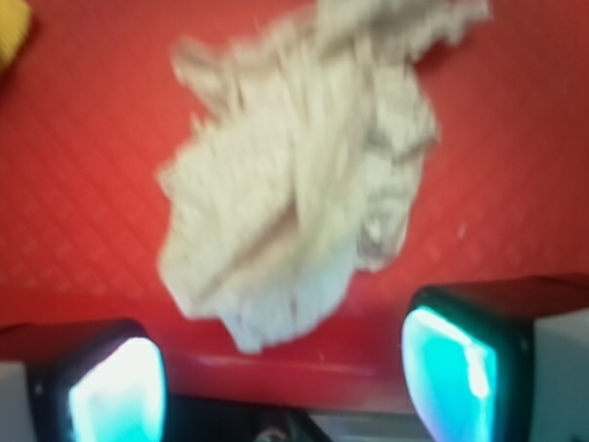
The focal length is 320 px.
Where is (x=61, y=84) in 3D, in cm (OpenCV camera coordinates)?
(-7.3, -4.3, 9.3)

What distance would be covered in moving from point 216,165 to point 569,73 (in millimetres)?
112

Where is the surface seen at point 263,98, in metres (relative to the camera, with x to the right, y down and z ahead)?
(-0.008, -0.034, 0.088)

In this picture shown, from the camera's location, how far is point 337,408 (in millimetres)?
85

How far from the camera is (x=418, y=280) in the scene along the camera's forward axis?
91mm

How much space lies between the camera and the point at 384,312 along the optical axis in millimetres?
90

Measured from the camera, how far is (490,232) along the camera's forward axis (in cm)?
9.2

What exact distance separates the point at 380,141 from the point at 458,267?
0.138 feet

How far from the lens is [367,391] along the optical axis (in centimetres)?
8.6

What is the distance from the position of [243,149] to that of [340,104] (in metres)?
0.028

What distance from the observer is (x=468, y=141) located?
0.305ft

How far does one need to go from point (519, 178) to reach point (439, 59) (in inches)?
1.65

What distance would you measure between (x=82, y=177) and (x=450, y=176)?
0.357ft

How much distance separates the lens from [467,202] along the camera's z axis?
93mm

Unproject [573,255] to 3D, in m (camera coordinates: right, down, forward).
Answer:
(0.083, 0.010, 0.092)

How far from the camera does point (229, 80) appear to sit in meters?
0.090

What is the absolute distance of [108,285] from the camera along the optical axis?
3.62 inches

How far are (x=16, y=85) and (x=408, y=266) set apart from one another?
13.5 centimetres
